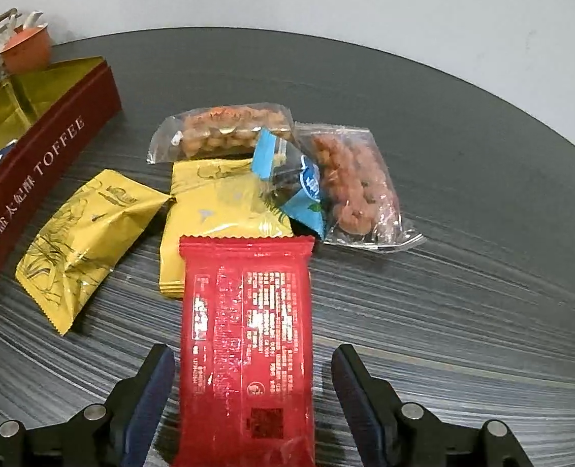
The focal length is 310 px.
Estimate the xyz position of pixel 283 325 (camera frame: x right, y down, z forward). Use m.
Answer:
(-0.001, 0.038, 0.125)

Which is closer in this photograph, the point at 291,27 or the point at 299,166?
the point at 299,166

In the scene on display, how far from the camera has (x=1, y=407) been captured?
0.314 feet

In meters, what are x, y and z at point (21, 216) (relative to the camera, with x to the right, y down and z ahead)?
(-0.178, -0.018, 0.157)

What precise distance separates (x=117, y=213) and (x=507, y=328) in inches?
9.25

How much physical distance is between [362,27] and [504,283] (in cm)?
34.6

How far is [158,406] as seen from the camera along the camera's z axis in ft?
0.26

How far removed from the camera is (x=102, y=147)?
209 mm

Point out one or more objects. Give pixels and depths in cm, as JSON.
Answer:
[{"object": "red packet", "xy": [248, 330], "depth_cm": 12.2}, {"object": "small blue packet", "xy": [294, 177], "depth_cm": 15.2}]

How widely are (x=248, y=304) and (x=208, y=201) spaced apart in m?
0.06

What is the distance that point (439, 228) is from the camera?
19.0 cm

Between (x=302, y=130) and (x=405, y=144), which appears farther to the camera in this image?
(x=405, y=144)

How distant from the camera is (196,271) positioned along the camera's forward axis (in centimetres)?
13.2

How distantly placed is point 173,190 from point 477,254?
19.7 cm

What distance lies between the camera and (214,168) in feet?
0.62

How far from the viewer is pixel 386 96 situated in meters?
0.28

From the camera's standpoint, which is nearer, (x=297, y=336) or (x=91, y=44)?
(x=297, y=336)

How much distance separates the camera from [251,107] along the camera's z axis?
0.690ft
